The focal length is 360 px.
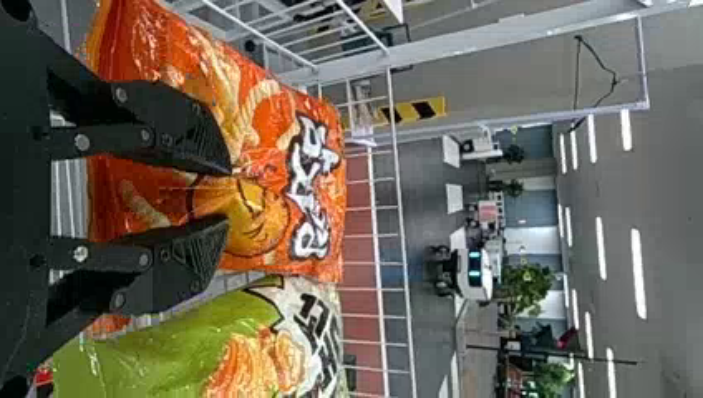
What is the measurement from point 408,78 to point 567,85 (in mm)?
796

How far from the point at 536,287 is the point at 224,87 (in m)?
8.111

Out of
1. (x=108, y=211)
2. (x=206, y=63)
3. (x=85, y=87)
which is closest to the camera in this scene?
(x=85, y=87)

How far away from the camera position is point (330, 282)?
0.342 metres

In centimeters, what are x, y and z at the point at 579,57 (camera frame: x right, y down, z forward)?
(107.6, -66.4, 168.0)

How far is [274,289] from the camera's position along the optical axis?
26.5 cm

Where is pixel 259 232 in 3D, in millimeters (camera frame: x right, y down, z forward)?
(-55, 21, 216)

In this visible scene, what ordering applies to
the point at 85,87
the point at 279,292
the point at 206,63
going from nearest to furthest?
the point at 85,87 < the point at 206,63 < the point at 279,292

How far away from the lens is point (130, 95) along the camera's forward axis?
0.117m

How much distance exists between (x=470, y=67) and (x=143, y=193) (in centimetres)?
199.8

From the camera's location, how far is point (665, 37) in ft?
5.071

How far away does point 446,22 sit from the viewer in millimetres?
1912

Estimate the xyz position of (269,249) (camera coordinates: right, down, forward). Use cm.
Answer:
(-5.3, 3.3, 23.1)

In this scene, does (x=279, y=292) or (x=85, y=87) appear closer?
(x=85, y=87)

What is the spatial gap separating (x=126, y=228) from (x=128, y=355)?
5.8 centimetres

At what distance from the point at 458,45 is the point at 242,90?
203 mm

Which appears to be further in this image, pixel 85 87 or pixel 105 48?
pixel 105 48

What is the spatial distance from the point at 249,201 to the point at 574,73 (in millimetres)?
1961

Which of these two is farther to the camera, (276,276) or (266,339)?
(276,276)

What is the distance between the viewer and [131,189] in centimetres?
15.2

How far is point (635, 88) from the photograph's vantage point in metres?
1.603

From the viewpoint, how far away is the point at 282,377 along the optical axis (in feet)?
0.771

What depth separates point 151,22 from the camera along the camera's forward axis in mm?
159
